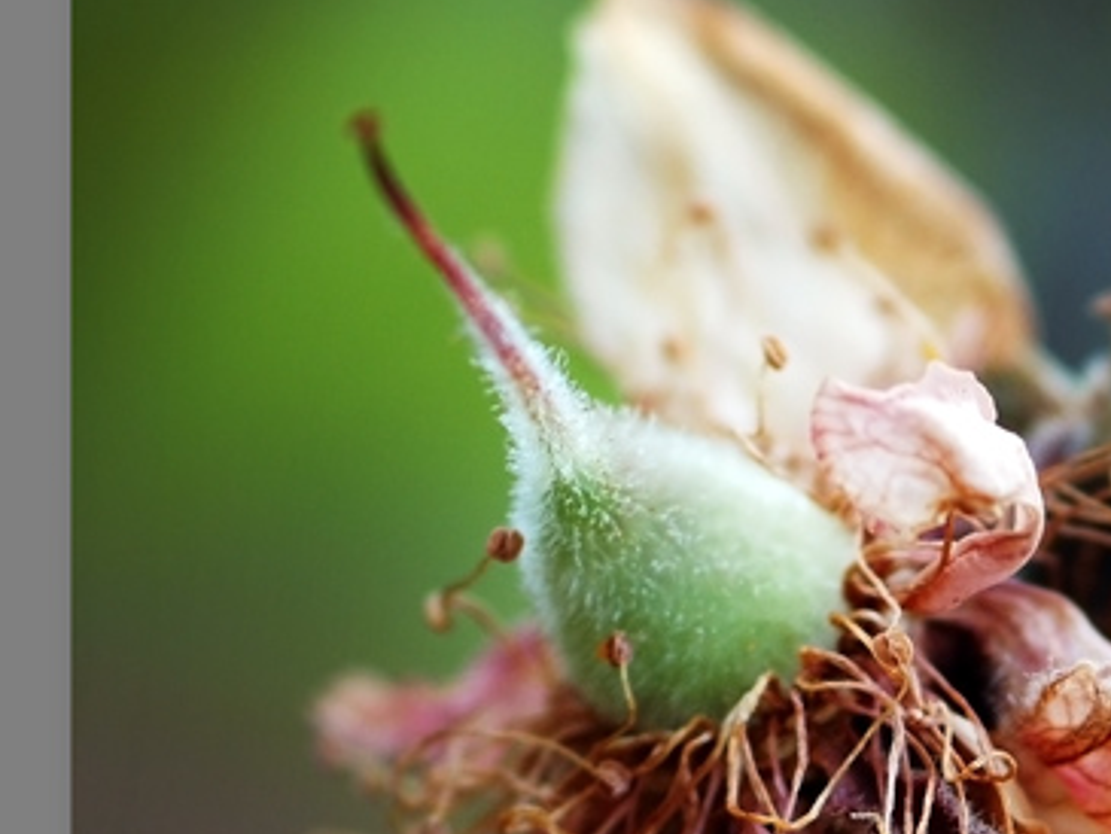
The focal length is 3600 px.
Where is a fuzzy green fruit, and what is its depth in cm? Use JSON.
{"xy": [640, 525], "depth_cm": 7.1}
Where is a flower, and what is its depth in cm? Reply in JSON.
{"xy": [829, 683], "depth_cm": 7.1}
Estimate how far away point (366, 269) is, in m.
0.113
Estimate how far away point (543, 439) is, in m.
0.071
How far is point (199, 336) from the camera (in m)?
0.111
